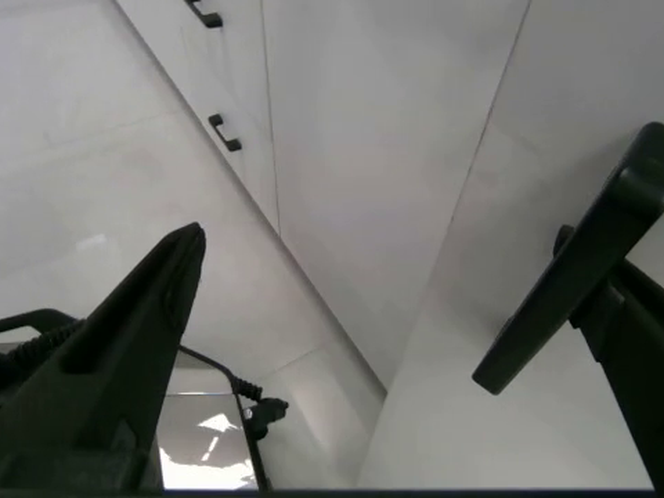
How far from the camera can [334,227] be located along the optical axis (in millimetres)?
578

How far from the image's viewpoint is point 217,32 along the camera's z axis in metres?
0.676

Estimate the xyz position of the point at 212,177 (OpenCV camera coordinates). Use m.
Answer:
(-0.266, -0.158, 1.023)

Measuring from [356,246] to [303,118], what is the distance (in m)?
0.162

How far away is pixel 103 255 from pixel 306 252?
1.467 ft

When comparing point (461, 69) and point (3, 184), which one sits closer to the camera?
point (461, 69)

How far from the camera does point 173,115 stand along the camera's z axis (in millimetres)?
1131

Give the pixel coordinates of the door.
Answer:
(630, 56)

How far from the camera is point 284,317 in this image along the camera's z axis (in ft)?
2.702

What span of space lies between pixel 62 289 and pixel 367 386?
59.6cm

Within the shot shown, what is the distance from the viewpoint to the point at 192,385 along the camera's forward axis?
503mm

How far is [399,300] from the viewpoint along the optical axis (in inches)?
19.09

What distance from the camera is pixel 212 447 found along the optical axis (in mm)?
464

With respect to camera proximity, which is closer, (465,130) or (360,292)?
(465,130)

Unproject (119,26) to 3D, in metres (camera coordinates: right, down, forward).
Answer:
(-0.636, -0.666, 1.380)

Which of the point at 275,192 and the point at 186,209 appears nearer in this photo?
the point at 275,192

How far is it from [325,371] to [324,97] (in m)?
0.470

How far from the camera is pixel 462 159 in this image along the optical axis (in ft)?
1.007
